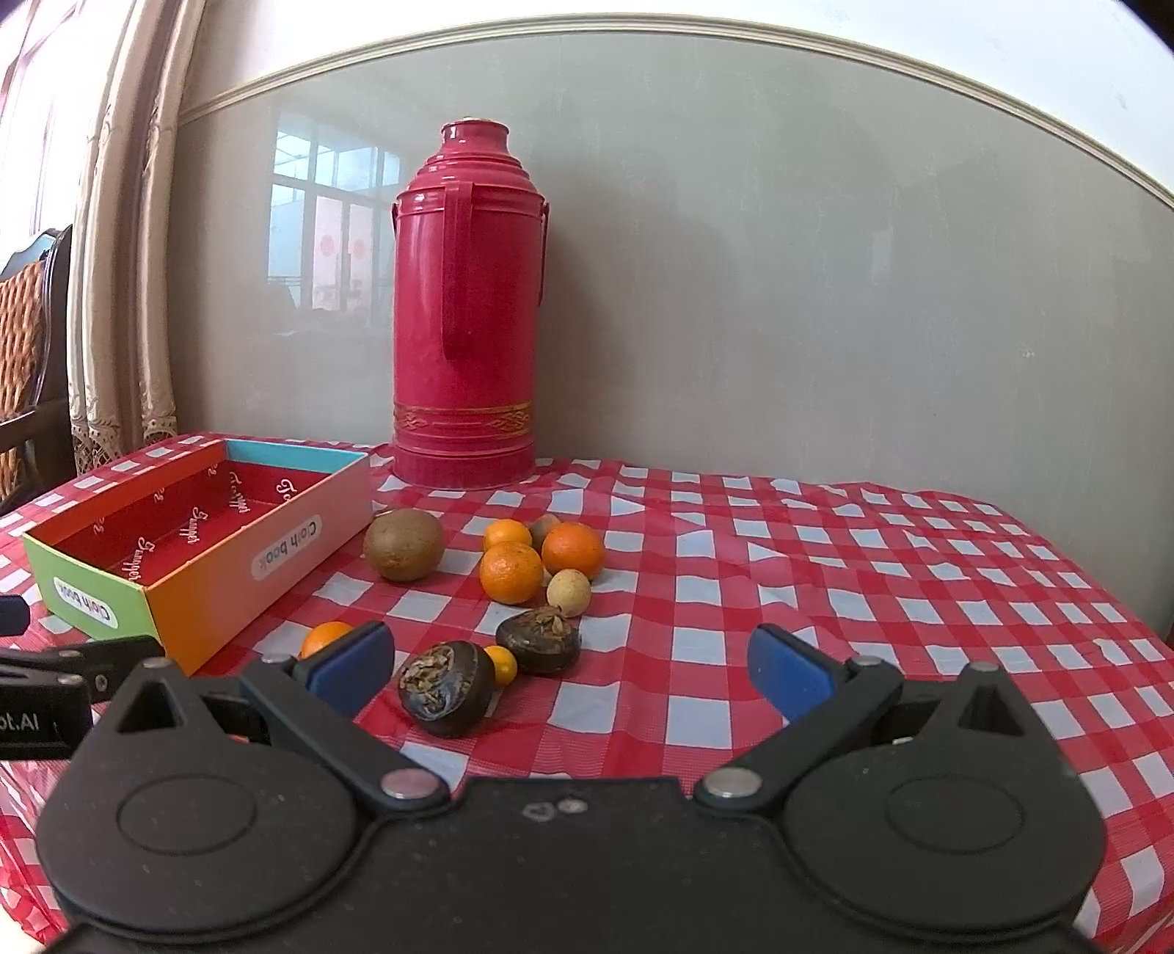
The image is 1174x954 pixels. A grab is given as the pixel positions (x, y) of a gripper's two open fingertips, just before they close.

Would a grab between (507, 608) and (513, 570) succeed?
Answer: Yes

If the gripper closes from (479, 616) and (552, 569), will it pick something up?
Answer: No

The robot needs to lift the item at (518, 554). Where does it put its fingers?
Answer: [[471, 589], [550, 586]]

